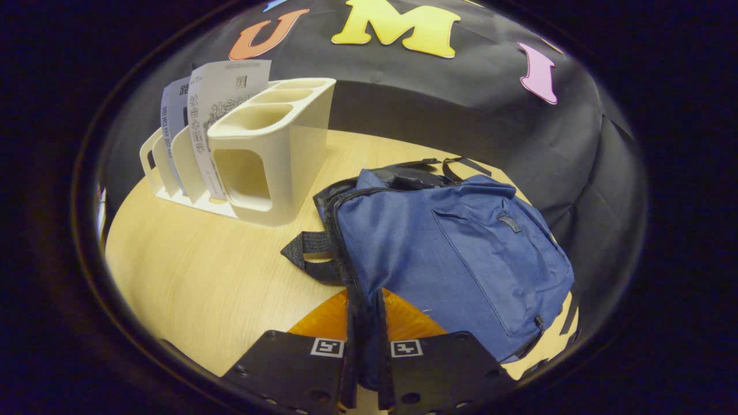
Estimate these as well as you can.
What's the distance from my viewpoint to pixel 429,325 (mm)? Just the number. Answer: 84
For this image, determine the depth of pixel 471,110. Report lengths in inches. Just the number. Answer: 16.2
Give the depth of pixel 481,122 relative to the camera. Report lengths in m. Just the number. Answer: 0.433
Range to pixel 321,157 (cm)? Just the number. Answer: 37.3
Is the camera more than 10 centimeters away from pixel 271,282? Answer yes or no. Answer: yes
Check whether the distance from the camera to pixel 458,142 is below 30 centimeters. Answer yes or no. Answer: no
